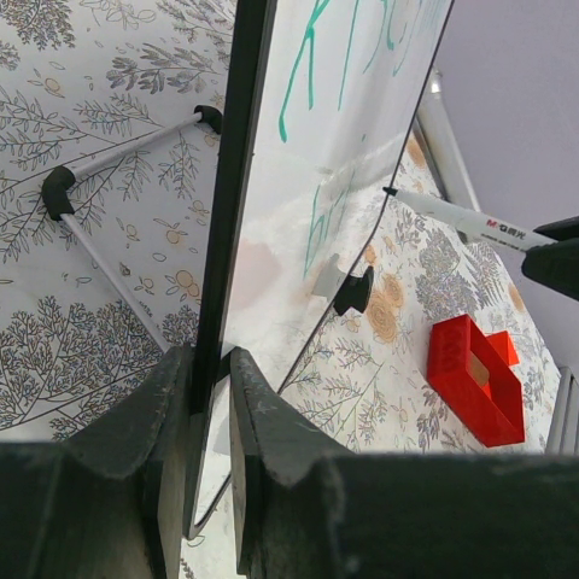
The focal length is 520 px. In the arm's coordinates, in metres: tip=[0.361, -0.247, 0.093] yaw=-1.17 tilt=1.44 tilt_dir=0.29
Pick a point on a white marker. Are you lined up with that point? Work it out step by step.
White marker: pixel (480, 226)
Where the gripper would land if lowered straight down: (72, 422)
Gap right in the picture ≈ 0.106 m
Gap up in the picture ≈ 0.073 m
Picture right, in the arm's axes = (cos(yaw), sin(yaw)) = (cos(-1.17), sin(-1.17)) = (0.390, -0.921)
Picture up, in the arm's axes = (-sin(yaw), cos(yaw)) = (0.921, 0.390)
Move = gap right × picture right + gap up × picture up = 0.106 × (0.390, -0.921) + 0.073 × (0.921, 0.390) = (0.109, -0.069) m
New position = tip + move = (0.361, -0.247) + (0.109, -0.069) = (0.470, -0.316) m
Length of the move = √(0.109² + (-0.069)²) = 0.129 m
Lined up (within 0.02 m)? 0.129 ≥ 0.02, so no
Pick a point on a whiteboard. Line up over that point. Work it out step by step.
Whiteboard: pixel (352, 47)
Where the gripper would land if lowered straight down: (72, 422)
Gap right in the picture ≈ -0.003 m
Gap up in the picture ≈ 0.071 m
Picture right, in the arm's axes = (cos(yaw), sin(yaw)) = (cos(-1.17), sin(-1.17)) = (0.390, -0.921)
Picture up, in the arm's axes = (-sin(yaw), cos(yaw)) = (0.921, 0.390)
Move = gap right × picture right + gap up × picture up = -0.003 × (0.390, -0.921) + 0.071 × (0.921, 0.390) = (0.064, 0.030) m
New position = tip + move = (0.361, -0.247) + (0.064, 0.030) = (0.425, -0.217) m
Length of the move = √(0.064² + 0.030²) = 0.071 m
Lined up to begin with (within 0.02 m)? 0.071 ≥ 0.02, so no
